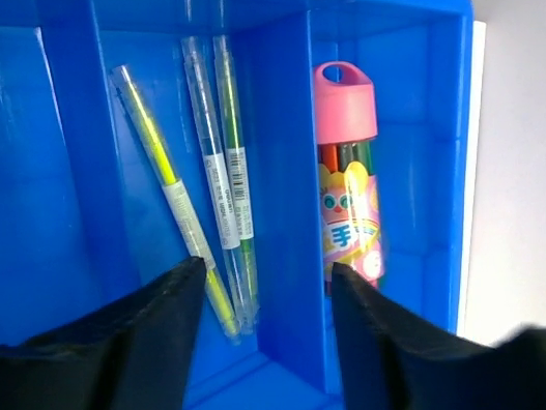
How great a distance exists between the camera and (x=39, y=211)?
16.0 cm

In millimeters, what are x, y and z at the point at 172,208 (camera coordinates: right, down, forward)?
(-47, 2, 192)

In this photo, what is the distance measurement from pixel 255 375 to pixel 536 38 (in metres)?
0.360

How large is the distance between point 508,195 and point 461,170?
219 mm

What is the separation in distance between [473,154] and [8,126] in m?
0.392

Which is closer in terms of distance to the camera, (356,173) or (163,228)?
(163,228)

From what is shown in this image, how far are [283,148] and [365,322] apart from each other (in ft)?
0.374

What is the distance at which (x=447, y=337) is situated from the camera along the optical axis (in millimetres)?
78

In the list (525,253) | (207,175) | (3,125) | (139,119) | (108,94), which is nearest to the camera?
(108,94)

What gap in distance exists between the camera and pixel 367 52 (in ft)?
0.746

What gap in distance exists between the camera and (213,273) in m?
0.210

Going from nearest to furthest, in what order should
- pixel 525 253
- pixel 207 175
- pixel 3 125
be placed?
1. pixel 3 125
2. pixel 207 175
3. pixel 525 253

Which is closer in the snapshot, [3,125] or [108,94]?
[108,94]

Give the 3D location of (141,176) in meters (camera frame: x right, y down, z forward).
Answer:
(-0.059, -0.013, 0.185)

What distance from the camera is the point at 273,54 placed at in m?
0.180

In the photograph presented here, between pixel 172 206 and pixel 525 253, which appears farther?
pixel 525 253

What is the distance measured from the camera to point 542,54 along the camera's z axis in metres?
0.349

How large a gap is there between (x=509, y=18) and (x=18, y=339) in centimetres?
43.4

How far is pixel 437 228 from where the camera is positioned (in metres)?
0.224

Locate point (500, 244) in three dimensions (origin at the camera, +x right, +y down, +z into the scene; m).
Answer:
(0.231, 0.040, 0.403)

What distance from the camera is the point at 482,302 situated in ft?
1.408

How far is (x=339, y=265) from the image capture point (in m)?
0.143

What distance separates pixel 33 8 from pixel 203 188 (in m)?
0.101
